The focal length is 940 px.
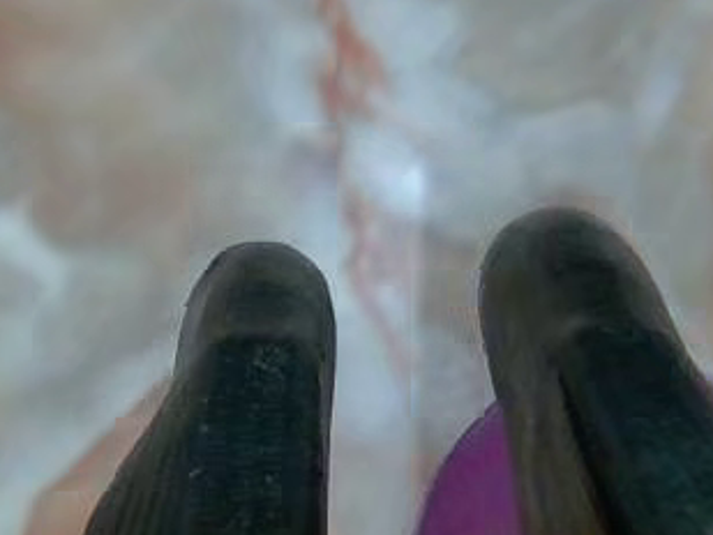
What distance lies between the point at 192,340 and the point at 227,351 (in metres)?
0.010

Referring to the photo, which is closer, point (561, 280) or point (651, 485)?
point (651, 485)

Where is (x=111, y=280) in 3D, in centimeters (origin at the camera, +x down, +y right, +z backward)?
(0.3, -6.3, -23.5)

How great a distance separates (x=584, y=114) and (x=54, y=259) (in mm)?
162

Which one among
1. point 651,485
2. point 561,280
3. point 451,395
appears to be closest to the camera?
point 651,485

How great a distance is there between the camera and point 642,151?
27.9cm

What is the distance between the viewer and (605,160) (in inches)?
10.85

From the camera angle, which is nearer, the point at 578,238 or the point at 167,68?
the point at 578,238

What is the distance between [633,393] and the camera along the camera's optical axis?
0.230 ft

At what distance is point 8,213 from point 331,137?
91 millimetres

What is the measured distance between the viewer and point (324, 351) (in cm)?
8.3

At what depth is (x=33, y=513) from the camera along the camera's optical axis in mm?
207

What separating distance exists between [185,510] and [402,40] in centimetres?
24.3

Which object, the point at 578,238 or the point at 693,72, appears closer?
the point at 578,238

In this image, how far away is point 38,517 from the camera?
20.6 centimetres

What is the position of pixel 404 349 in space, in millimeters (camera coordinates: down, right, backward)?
(21, 13, -238)

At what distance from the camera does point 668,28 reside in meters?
0.306

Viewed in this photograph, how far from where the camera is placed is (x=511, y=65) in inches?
11.36

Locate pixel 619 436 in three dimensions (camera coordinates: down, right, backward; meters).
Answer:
(0.012, 0.019, -0.067)

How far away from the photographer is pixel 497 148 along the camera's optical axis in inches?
10.73

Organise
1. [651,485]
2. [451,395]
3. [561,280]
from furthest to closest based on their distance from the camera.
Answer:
[451,395], [561,280], [651,485]

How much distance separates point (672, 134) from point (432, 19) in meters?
0.083
